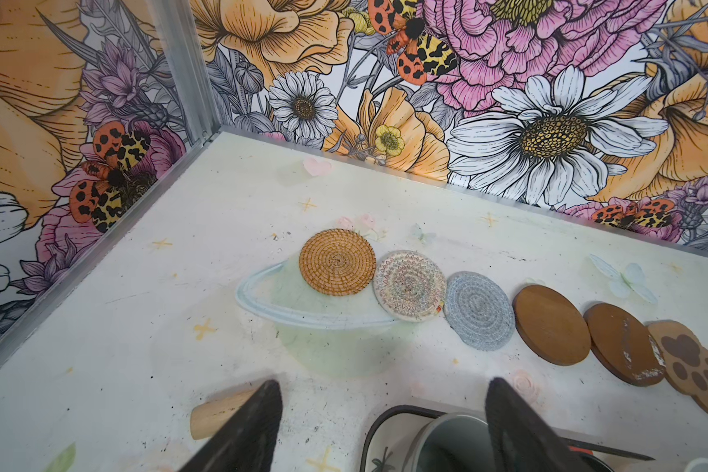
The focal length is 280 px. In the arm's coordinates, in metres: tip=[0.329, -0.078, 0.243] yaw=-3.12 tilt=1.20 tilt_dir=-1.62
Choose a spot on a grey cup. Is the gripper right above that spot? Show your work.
Grey cup: at (449, 458)
Going straight down, the gripper lands at: (336, 466)
Error right in the picture ≈ 0.104 m
Error up in the picture ≈ 0.004 m
Picture right, in the arm's axes = (cos(yaw), sin(yaw)) = (cos(-3.12), sin(-3.12)) = (-1.000, -0.022)
Picture up, in the arm's axes = (-sin(yaw), cos(yaw)) = (0.022, -1.000)
Move = error right × picture right + error up × picture up = 0.104 × (-1.000, -0.022) + 0.004 × (0.022, -1.000) = (-0.104, -0.006) m
New position = tip + move = (0.329, -0.078) + (-0.104, -0.006) = (0.225, -0.084) m
Distance to move = √((-0.104)² + (-0.006)²) = 0.104 m
Lined up (within 0.02 m)? 0.104 ≥ 0.02, so no
